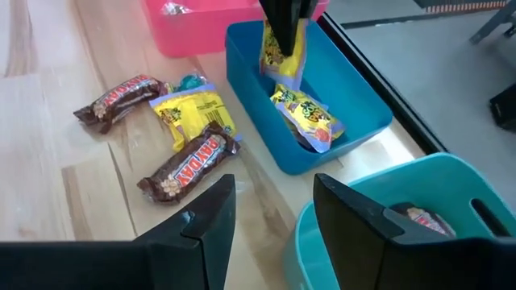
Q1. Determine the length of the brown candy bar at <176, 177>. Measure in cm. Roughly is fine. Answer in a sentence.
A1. The estimated length of the brown candy bar at <176, 177> is 10 centimetres.

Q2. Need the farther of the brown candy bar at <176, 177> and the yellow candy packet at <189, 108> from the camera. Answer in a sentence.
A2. In terms of distance to the camera, between the brown candy bar at <176, 177> and the yellow candy packet at <189, 108> the larger belongs to the yellow candy packet.

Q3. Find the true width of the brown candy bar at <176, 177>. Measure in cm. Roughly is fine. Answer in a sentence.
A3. Measured across, the brown candy bar at <176, 177> comes to 3 centimetres.

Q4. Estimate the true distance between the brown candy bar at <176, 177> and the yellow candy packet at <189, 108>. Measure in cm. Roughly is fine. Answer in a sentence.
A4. The yellow candy packet at <189, 108> lies at a distance from the brown candy bar at <176, 177> of about 9 centimetres.

